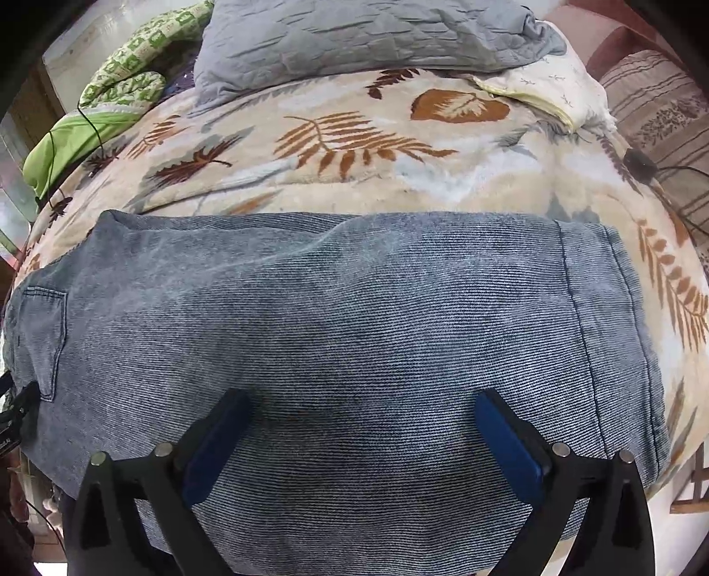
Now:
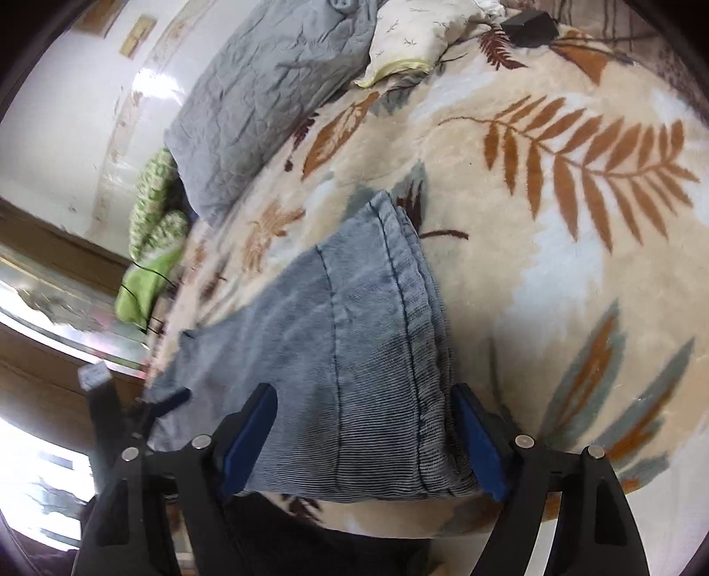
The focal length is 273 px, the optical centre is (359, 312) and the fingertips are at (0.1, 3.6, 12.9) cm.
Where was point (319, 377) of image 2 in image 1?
[571, 391]
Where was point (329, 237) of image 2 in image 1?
[571, 226]
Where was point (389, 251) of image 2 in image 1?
[628, 285]
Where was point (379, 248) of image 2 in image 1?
[612, 274]
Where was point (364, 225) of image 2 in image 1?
[597, 242]
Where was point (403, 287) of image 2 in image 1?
[638, 322]
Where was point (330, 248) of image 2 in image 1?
[572, 239]
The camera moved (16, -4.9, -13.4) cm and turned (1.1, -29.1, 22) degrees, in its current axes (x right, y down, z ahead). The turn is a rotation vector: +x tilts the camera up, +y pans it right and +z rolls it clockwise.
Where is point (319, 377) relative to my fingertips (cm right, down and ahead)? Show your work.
Match in image 1: (571, 391)
Lens distortion: too large to triangulate
Depth: about 16.4 cm
Right of the camera = (x - centre x) * depth / focal length = (319 - 359) * 16.4 / 273 = -2.4 cm
Down from the camera = (y - centre y) * depth / focal length = (377 - 312) * 16.4 / 273 = 3.9 cm
Offset = (right, down, depth) - fingertips = (-2.4, 3.9, 16.4) - (0.1, 3.6, 12.9) = (-2.5, 0.3, 3.5) cm
Would the fingertips close on that exact spot? no
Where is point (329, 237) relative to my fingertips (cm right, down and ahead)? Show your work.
Match in image 1: (571, 226)
Lens distortion: too large to triangulate
Depth: about 18.8 cm
Right of the camera: about -2.1 cm
Down from the camera: about -5.4 cm
Offset = (right, down, depth) - fingertips = (-2.1, -5.4, 18.8) - (0.1, 3.6, 12.9) = (-2.2, -9.0, 5.9) cm
Would the fingertips close on that exact spot? no
